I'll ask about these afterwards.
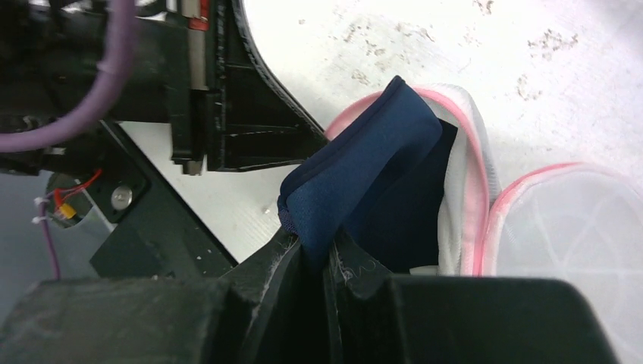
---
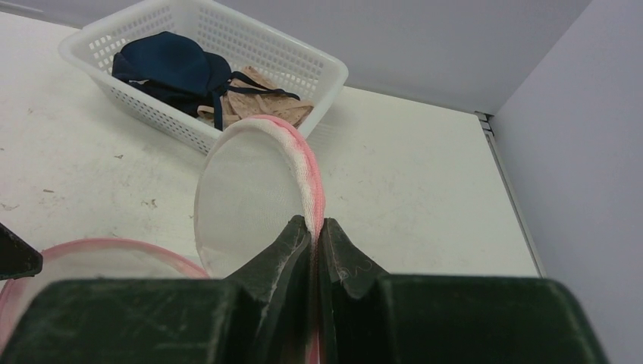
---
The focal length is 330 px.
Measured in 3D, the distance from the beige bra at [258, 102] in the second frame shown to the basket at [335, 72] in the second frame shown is 0.13 metres.
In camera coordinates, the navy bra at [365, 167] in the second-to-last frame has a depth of 0.12 metres.
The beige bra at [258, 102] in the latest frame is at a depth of 0.53 metres.
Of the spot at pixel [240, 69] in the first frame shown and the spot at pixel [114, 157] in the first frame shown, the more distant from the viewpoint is the spot at pixel [114, 157] in the first frame shown.
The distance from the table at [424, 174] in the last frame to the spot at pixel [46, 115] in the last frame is 0.61 metres.
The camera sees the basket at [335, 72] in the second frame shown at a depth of 0.54 metres.
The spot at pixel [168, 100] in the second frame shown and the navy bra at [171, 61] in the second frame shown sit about 0.08 metres from each other.
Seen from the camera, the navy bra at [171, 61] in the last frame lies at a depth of 0.53 metres.
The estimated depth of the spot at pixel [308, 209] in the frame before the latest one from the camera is 0.11 metres.
